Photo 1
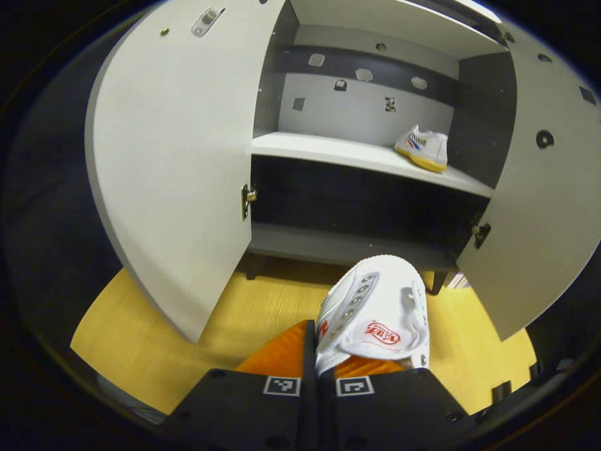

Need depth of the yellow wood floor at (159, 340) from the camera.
roughly 288 millimetres
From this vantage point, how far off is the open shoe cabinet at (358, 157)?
roughly 304 millimetres
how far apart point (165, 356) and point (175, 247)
roughly 304 millimetres
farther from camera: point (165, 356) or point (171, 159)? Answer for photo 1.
point (165, 356)
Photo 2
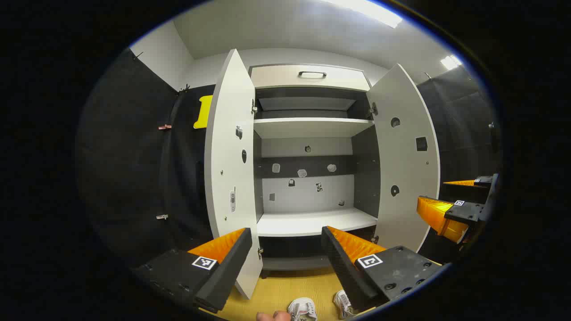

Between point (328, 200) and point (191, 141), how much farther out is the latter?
roughly 150 millimetres
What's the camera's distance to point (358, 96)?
roughly 525 millimetres
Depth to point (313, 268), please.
roughly 401 millimetres
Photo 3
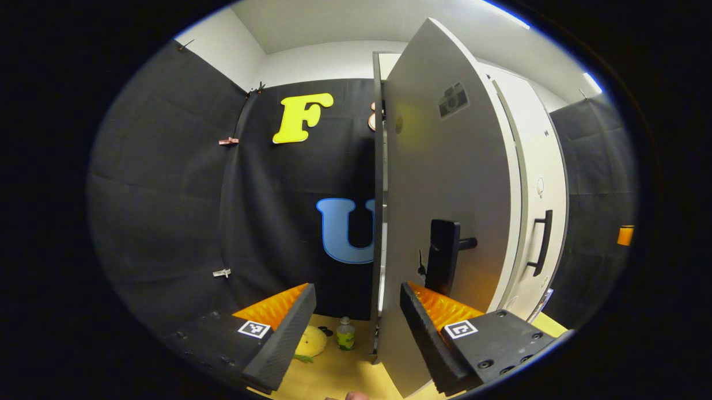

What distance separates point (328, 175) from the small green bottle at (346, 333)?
roughly 738 millimetres
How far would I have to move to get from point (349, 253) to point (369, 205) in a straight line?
roughly 259 millimetres
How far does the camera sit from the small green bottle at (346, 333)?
roughly 483 millimetres
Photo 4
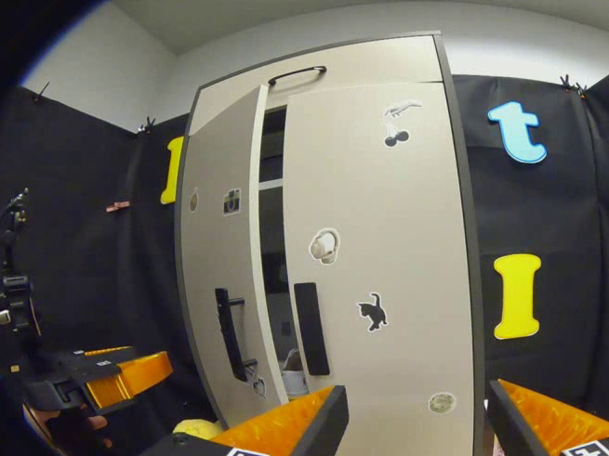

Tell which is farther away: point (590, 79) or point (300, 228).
point (590, 79)
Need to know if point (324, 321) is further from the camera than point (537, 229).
nope
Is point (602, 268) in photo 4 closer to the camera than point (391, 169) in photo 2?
nope
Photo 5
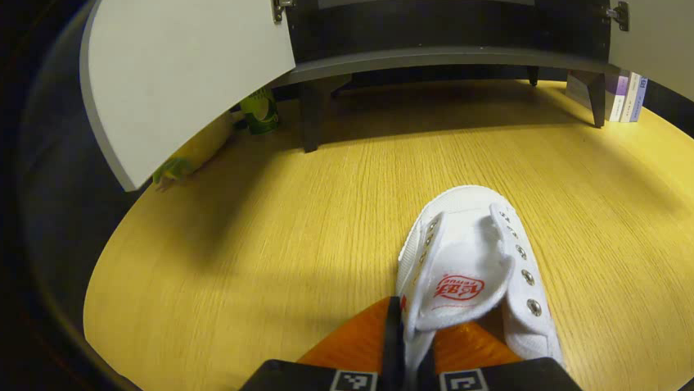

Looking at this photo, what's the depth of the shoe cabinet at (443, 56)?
roughly 238 millimetres
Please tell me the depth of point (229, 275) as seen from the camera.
roughly 226 millimetres
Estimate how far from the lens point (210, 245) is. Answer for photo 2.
roughly 94 millimetres
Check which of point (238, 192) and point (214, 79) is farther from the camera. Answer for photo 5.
point (238, 192)
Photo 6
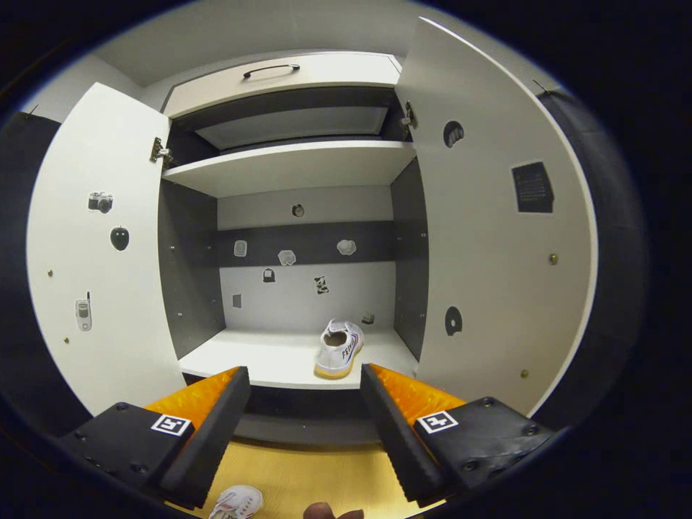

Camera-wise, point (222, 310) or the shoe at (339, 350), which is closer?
the shoe at (339, 350)
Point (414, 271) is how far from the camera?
roughly 464 millimetres
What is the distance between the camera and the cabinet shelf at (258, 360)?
roughly 420 millimetres
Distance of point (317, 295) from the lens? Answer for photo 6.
roughly 636 millimetres
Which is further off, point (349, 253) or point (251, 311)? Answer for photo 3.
point (349, 253)
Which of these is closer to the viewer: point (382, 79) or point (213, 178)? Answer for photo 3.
point (382, 79)
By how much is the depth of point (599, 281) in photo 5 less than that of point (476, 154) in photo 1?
216 millimetres
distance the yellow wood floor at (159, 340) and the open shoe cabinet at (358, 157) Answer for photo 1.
roughly 526 millimetres
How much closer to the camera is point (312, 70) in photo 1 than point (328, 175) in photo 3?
398 millimetres
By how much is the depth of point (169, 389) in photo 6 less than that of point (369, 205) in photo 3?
529 millimetres
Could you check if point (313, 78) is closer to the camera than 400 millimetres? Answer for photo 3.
nope
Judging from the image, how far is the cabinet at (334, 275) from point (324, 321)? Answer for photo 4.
roughly 77 millimetres
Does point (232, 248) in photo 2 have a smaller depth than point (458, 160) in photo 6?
yep
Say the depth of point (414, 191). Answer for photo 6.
roughly 414 millimetres
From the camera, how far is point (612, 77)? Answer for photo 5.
roughly 203 millimetres
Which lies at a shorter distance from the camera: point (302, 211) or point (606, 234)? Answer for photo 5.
point (606, 234)
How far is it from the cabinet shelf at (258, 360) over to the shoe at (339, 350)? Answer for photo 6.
roughly 188 millimetres
